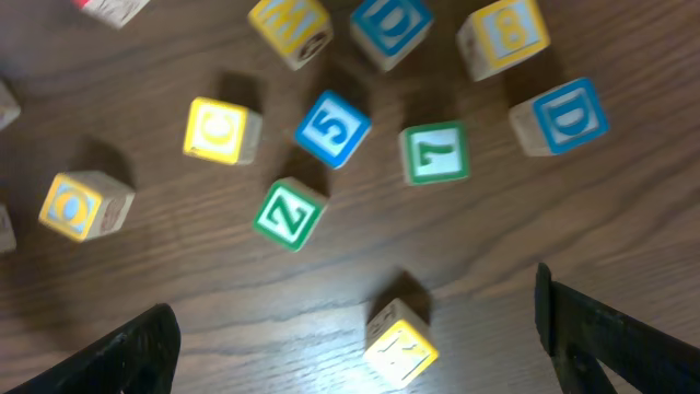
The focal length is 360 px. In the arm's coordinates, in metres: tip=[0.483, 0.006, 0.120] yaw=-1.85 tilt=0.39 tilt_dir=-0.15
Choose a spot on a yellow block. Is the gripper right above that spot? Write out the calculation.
Yellow block: pixel (217, 116)
Where the gripper would land: (357, 242)
Error right in the picture ~ -0.075 m
Error up in the picture ~ 0.073 m
Picture right, in the arm's axes = (cos(yaw), sin(yaw)) = (cos(-1.85), sin(-1.85)) = (-0.276, -0.961)
Picture up, in the arm's axes = (-sin(yaw), cos(yaw)) = (0.961, -0.276)
Move = error right * picture right + error up * picture up = -0.075 * (-0.276, -0.961) + 0.073 * (0.961, -0.276) = (0.091, 0.052) m
Goal = tip + move = (0.483, 0.006) + (0.091, 0.052) = (0.574, 0.058) m
Distance to move = sqrt(0.091**2 + 0.052**2) = 0.105 m
Lined up (within 0.02 m)? 0.105 >= 0.02, so no
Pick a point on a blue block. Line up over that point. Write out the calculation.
Blue block: pixel (334, 129)
Where the gripper would land: (357, 242)
Error right in the picture ~ -0.012 m
Error up in the picture ~ 0.066 m
Picture right, in the arm's axes = (cos(yaw), sin(yaw)) = (cos(-1.85), sin(-1.85)) = (-0.276, -0.961)
Picture up, in the arm's axes = (-sin(yaw), cos(yaw)) = (0.961, -0.276)
Move = error right * picture right + error up * picture up = -0.012 * (-0.276, -0.961) + 0.066 * (0.961, -0.276) = (0.067, -0.007) m
Goal = tip + move = (0.483, 0.006) + (0.067, -0.007) = (0.550, -0.001) m
Distance to move = sqrt(0.067**2 + (-0.007)**2) = 0.067 m
Lined up before the move (within 0.02 m)? 0.067 >= 0.02, so no
